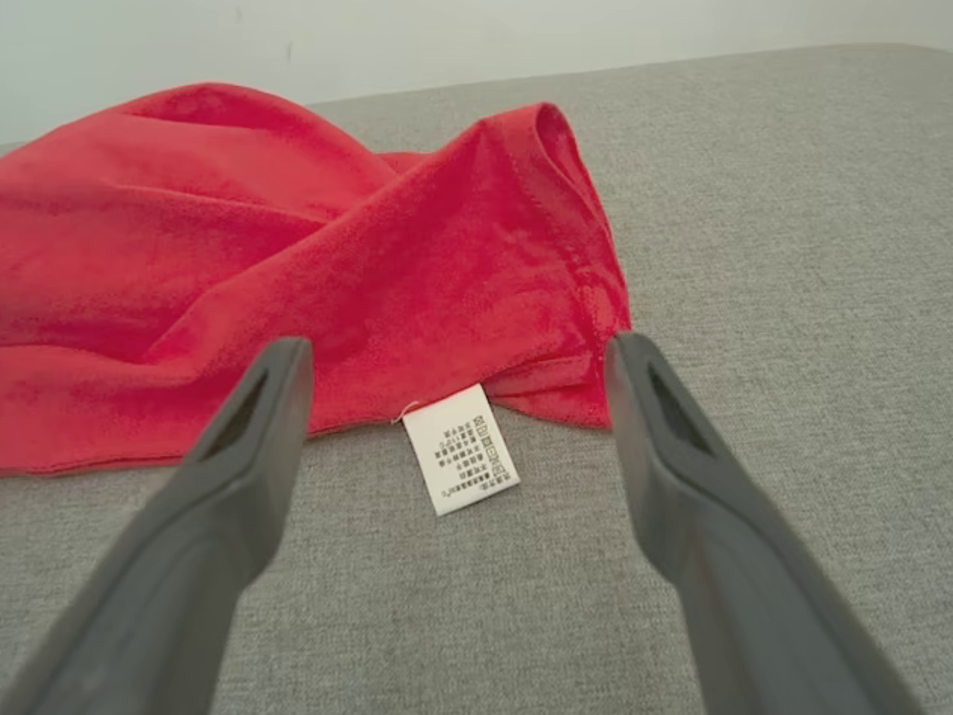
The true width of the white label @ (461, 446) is 2.5 centimetres.
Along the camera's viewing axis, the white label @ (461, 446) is 21.1 centimetres out.
